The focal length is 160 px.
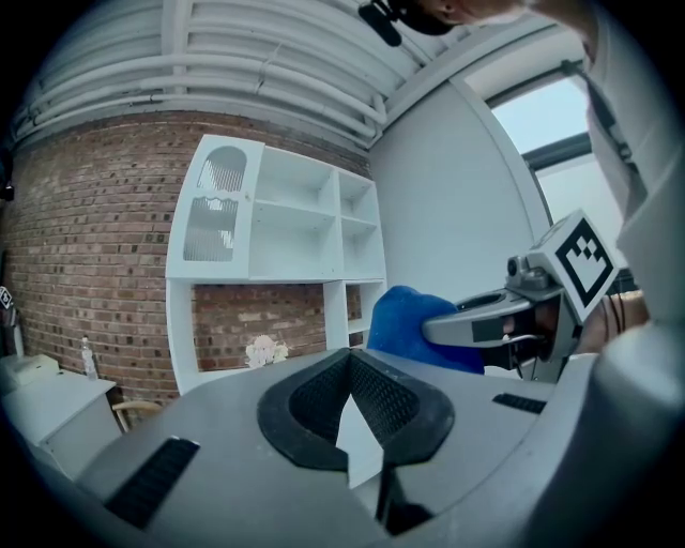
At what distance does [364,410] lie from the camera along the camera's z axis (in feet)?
0.28

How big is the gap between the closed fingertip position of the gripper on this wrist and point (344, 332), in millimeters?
664

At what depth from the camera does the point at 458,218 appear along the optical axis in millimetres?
874

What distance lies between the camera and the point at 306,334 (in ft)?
3.03

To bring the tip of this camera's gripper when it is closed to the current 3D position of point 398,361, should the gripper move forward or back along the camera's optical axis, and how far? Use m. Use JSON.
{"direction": "back", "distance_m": 0.023}

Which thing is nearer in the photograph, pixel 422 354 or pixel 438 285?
pixel 422 354

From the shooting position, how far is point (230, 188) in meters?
0.51

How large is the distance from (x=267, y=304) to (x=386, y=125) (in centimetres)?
172.7

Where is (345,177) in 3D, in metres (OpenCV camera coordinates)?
(0.000, -0.558, 0.870)

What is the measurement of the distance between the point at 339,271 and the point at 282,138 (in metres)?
1.15

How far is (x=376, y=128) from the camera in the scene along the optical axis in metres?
1.10

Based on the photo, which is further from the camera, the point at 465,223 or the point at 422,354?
the point at 465,223

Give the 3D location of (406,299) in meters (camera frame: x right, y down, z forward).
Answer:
(0.068, 0.031, 0.172)

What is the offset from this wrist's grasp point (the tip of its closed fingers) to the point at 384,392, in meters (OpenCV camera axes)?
(0.012, 0.009, -0.039)

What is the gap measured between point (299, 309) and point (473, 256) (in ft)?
3.57

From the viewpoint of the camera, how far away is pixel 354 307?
1087 mm

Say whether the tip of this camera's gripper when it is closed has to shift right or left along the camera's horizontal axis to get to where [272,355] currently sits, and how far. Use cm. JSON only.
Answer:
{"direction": "left", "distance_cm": 24.6}

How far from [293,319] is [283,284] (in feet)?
0.71

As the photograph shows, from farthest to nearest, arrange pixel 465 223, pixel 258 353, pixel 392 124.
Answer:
pixel 392 124
pixel 465 223
pixel 258 353

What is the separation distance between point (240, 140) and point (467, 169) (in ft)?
4.26

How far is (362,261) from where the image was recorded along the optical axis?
3.391ft

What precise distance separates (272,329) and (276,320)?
2.10 inches

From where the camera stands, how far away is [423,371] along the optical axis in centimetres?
7.1

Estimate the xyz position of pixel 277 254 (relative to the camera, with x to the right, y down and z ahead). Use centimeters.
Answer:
(-35.9, -9.3, 81.9)

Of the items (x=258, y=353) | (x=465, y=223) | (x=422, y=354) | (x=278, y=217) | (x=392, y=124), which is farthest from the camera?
(x=392, y=124)

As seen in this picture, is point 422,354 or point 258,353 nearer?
point 422,354

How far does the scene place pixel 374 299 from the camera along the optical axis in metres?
0.94
